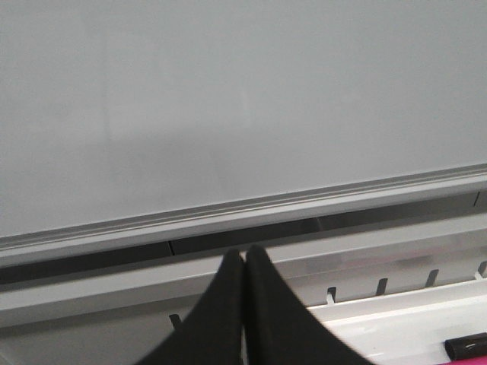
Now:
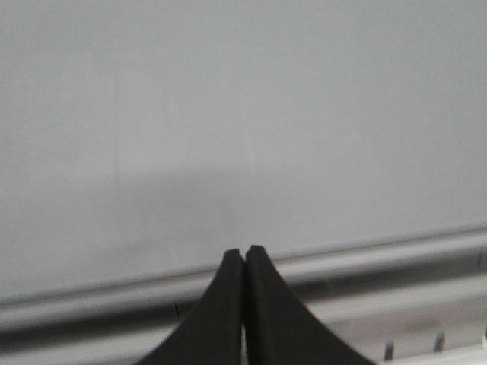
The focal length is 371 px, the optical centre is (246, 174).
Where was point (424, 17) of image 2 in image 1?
out of view
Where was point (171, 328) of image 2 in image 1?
[165, 266]
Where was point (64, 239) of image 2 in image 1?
[47, 175]
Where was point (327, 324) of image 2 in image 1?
[321, 260]
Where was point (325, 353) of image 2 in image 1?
on the gripper
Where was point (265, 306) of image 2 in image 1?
on the gripper
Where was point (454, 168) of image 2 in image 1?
[459, 100]
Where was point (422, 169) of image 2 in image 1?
[426, 101]
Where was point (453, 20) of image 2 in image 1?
out of view
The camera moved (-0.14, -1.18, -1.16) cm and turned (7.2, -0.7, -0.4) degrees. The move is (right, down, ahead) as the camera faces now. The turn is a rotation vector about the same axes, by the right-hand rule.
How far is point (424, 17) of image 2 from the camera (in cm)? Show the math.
In image 1: out of view, so can't triangulate
Depth ≈ 23.0 cm
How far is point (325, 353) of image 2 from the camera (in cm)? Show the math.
In image 1: it moves with the camera, so can't triangulate
Depth ≈ 6.4 cm
